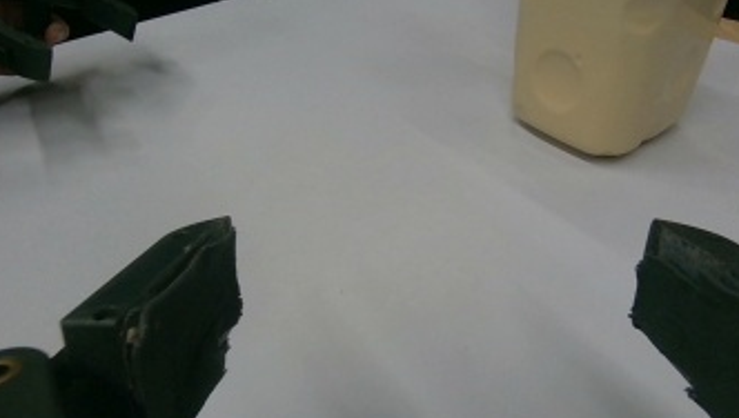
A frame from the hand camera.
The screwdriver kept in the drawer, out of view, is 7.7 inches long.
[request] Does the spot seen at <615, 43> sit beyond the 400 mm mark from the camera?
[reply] No.
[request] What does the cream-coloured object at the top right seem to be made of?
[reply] Plastic, it seems
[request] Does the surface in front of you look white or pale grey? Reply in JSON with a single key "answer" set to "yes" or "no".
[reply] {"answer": "yes"}
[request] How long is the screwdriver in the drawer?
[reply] 7.7 inches
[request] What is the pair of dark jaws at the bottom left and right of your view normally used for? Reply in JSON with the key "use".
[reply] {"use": "gripping and picking up objects"}
